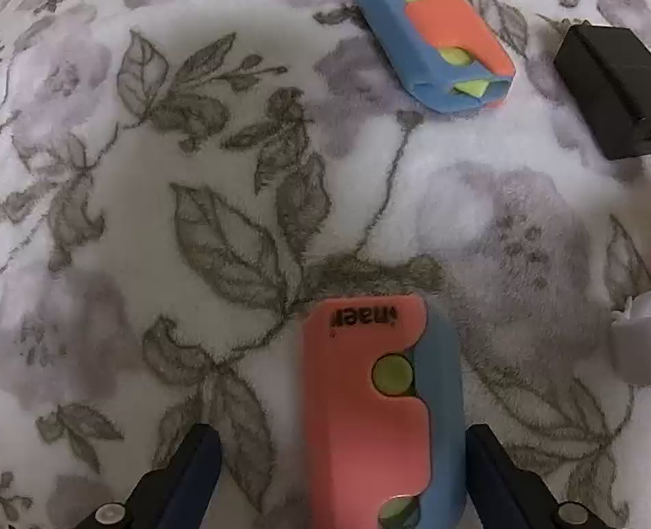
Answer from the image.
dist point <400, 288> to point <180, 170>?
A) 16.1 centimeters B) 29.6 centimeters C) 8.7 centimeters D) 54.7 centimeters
C)

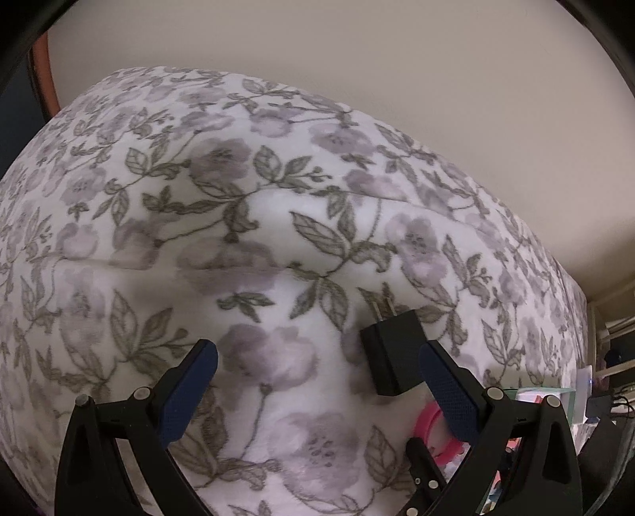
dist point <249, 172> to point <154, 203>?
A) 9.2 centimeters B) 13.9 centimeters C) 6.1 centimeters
A)

